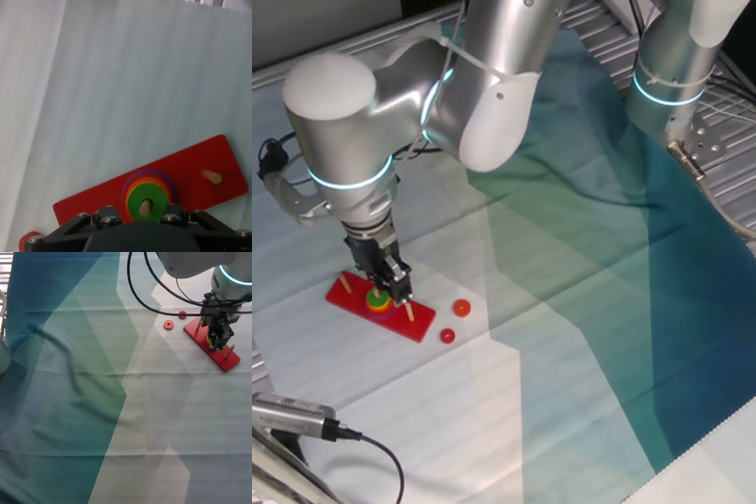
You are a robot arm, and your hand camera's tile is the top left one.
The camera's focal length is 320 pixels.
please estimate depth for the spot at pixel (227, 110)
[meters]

0.307m

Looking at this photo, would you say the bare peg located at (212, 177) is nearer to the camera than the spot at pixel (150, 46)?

yes

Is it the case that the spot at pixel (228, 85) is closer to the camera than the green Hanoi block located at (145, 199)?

no

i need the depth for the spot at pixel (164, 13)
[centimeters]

32.1cm

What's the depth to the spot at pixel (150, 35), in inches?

12.7in

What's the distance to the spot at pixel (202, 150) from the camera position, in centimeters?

29.6cm

